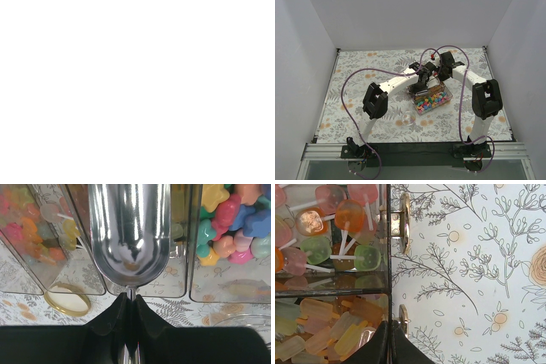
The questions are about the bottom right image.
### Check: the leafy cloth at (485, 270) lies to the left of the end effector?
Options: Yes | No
No

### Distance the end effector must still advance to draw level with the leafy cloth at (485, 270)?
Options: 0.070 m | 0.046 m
0.070 m

